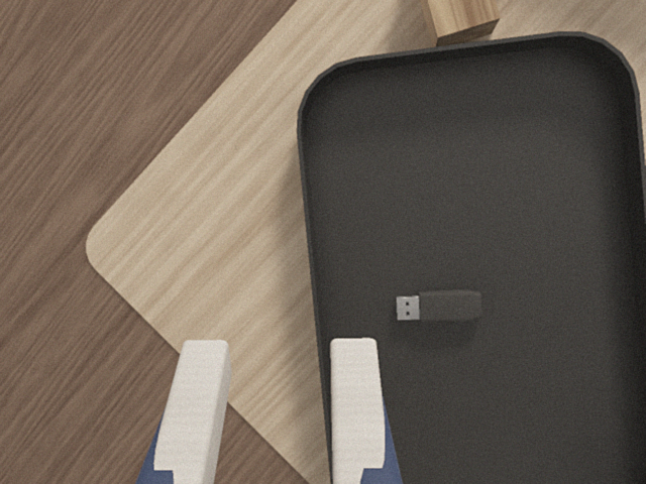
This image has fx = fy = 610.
Q1. The point at 421,182 is how far from the tray at 498,220, in m? Return JSON.
A1. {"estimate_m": 0.045}

Q2. Quick check: how far is the point at 123,476 from the USB stick at 440,307, in m? Return JSON.
A2. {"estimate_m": 0.209}

Q3. I'd like the distance from the camera to the point at 579,245. In m, please. Return JSON.
A3. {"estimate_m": 0.317}

Q4. How far back from the lens is the tray at 498,220, in m? Return JSON.
A4. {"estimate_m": 0.321}

Q5. Could you estimate how far the USB stick at 440,307 is from the camera, in m? Return JSON.
A5. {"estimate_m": 0.317}

